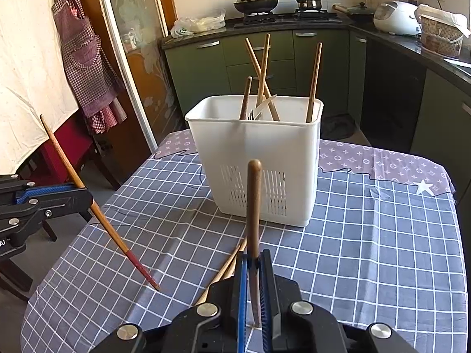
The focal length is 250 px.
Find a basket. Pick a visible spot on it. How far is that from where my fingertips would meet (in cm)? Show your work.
Where the fingertips would meet: at (251, 269), depth ≈ 12.9 cm
Basket: at (286, 146), depth ≈ 24.2 cm
Ahead = object depth - fingertip depth = 24.2 - 12.9 = 11.3 cm
Right of the fingertips ≈ 3.5 cm
Down from the fingertips ≈ -8.8 cm
Straight-line distance = √(ahead² + right² + down²) = √(11.3² + 3.5² + (-8.8)²) = 14.7 cm
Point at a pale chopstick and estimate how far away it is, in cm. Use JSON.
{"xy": [226, 265], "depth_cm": 30.6}
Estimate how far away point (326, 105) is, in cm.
179.1
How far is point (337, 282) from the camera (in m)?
0.269
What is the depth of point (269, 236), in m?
0.331
